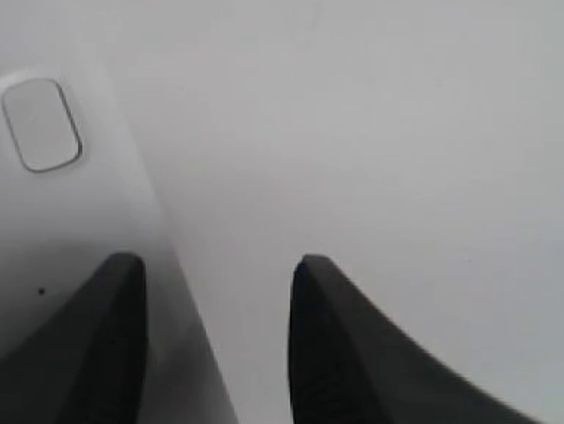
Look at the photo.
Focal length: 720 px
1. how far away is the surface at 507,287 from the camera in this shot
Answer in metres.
That's 0.189 m.
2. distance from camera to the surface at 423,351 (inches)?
3.6 in, roughly.
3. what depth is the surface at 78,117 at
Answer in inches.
Roughly 5.3 in.
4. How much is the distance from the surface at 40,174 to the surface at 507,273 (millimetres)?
About 118 mm apart.
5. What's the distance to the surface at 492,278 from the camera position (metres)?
Maybe 0.188 m.
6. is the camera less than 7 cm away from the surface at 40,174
Nope
